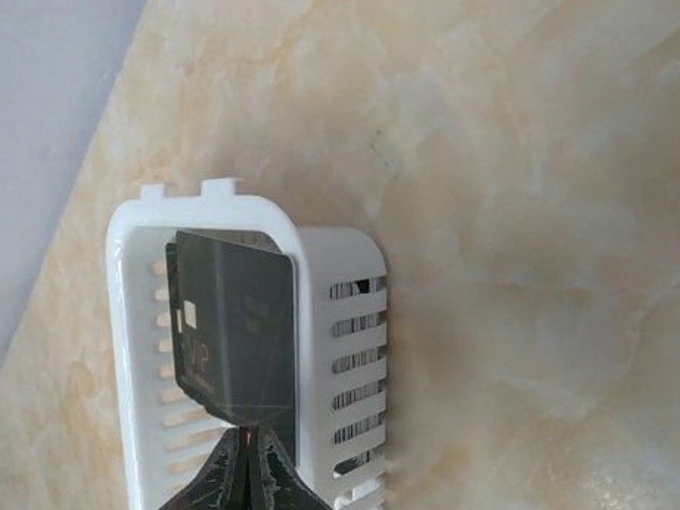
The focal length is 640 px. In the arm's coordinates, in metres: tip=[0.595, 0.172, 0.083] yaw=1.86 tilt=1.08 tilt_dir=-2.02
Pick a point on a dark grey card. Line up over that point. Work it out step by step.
Dark grey card: pixel (232, 339)
Spot straight below the gripper: (326, 419)
Error right in the image ≈ -0.040 m
Error up in the image ≈ 0.014 m
Image right, in the arm's axes = (cos(yaw), sin(yaw)) = (cos(1.86), sin(1.86)) = (-0.285, 0.958)
Image up, in the arm's axes = (-sin(yaw), cos(yaw)) = (-0.958, -0.285)
Move = error right × image right + error up × image up = -0.040 × (-0.285, 0.958) + 0.014 × (-0.958, -0.285) = (-0.002, -0.042) m
Goal = tip + move = (0.595, 0.172) + (-0.002, -0.042) = (0.593, 0.130) m
Length of the move = √((-0.002)² + (-0.042)²) = 0.042 m
Lined up to begin with (within 0.02 m)? 0.042 ≥ 0.02, so no
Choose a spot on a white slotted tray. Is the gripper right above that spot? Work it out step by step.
White slotted tray: pixel (129, 288)
Spot straight below the gripper: (326, 419)
Error right in the image ≈ -0.093 m
Error up in the image ≈ 0.025 m
Image right, in the arm's axes = (cos(yaw), sin(yaw)) = (cos(1.86), sin(1.86)) = (-0.285, 0.958)
Image up, in the arm's axes = (-sin(yaw), cos(yaw)) = (-0.958, -0.285)
Move = error right × image right + error up × image up = -0.093 × (-0.285, 0.958) + 0.025 × (-0.958, -0.285) = (0.003, -0.096) m
Goal = tip + move = (0.595, 0.172) + (0.003, -0.096) = (0.598, 0.076) m
Length of the move = √(0.003² + (-0.096)²) = 0.096 m
Lined up (within 0.02 m)? 0.096 ≥ 0.02, so no
